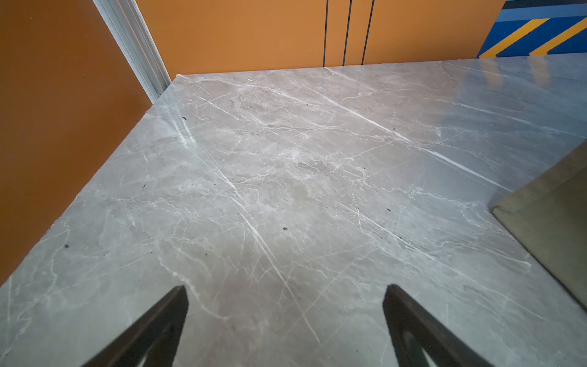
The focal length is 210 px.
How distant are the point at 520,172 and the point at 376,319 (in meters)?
0.213

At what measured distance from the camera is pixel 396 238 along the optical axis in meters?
0.177

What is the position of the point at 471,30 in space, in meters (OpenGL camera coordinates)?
(0.313, 0.237, -0.348)

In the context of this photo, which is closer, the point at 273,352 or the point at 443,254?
the point at 273,352

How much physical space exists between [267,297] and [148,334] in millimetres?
100

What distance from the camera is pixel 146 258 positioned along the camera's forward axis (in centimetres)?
18.2

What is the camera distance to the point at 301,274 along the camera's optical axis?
6.46 inches

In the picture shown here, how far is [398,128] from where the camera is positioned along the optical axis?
0.268m

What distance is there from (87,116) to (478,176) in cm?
48.2

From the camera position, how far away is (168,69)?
41.8 cm

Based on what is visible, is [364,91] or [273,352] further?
[364,91]

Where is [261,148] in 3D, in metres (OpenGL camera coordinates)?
(-0.033, 0.038, -0.263)

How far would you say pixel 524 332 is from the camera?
0.433 ft

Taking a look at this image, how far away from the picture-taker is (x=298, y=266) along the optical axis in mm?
168

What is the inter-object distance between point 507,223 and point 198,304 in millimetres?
260

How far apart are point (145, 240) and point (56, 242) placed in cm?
9.0

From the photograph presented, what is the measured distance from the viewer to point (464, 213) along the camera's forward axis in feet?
0.612

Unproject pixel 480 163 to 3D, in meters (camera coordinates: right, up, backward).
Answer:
(0.209, 0.017, -0.222)

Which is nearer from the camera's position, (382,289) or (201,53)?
(382,289)

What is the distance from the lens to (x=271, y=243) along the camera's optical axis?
18.3 cm

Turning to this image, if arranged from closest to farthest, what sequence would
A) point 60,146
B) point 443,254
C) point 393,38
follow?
1. point 443,254
2. point 60,146
3. point 393,38

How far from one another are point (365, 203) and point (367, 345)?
0.107m

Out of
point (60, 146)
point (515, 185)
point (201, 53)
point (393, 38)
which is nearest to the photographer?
point (515, 185)
